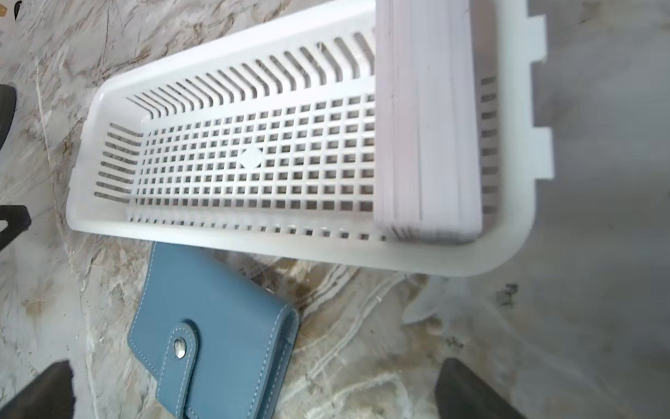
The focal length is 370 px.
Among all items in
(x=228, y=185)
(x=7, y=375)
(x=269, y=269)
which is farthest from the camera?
(x=7, y=375)

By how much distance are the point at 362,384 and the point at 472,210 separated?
0.307 ft

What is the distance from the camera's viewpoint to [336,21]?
0.537ft

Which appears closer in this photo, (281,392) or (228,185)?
(281,392)

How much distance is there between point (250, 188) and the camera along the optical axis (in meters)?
0.214

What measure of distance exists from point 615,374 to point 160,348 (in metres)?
0.198

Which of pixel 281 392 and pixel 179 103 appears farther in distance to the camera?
pixel 179 103

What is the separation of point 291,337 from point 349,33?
0.450 feet

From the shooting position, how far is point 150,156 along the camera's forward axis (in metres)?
0.263

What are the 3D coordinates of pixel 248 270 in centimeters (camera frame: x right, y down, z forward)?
(-5.0, 3.2, 20.7)

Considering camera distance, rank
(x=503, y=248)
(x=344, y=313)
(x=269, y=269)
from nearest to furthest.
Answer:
(x=503, y=248)
(x=344, y=313)
(x=269, y=269)

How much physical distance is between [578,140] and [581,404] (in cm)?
8.3

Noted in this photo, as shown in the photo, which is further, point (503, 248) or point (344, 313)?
point (344, 313)

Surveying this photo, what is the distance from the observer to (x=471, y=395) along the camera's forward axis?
0.303 ft

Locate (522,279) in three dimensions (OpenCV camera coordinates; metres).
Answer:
(0.064, 0.022, 0.154)

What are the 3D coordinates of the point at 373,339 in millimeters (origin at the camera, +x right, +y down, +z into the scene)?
(14, 51, 172)

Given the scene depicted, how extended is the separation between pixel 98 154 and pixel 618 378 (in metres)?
0.286

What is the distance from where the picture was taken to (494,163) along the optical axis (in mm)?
127

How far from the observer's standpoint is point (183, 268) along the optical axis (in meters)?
0.207

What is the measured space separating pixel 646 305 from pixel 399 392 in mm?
84

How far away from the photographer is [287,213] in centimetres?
20.1

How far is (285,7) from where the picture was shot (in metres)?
0.229

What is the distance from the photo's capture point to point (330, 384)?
177 millimetres
